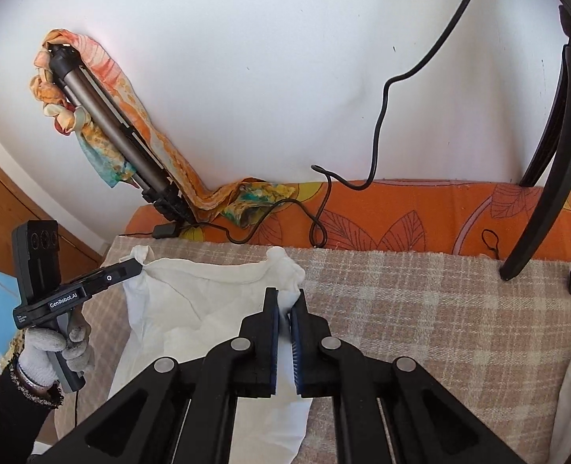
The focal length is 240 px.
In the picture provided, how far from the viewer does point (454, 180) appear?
0.604 feet

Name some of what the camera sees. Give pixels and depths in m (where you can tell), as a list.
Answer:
- shirt (199, 301)
- orange cloth (417, 218): 0.184 m

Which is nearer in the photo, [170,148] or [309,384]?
[309,384]

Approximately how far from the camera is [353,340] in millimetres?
149

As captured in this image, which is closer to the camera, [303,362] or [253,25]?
[303,362]

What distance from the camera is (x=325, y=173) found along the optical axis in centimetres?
22.1

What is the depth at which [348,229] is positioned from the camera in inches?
8.22

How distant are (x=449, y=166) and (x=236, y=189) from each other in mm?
237

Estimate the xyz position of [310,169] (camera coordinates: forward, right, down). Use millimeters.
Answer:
(247, 25, -64)

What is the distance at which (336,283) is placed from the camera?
0.181m

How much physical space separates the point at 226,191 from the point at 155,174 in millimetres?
92

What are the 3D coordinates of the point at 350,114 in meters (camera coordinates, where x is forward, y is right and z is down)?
(0.177, 0.052, -0.094)

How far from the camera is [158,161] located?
0.811ft

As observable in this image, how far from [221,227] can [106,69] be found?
23.4 cm

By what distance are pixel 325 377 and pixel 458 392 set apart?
109 millimetres

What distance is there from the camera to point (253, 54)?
15.4 centimetres

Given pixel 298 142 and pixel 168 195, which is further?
pixel 168 195

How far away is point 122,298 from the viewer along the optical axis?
0.309 meters
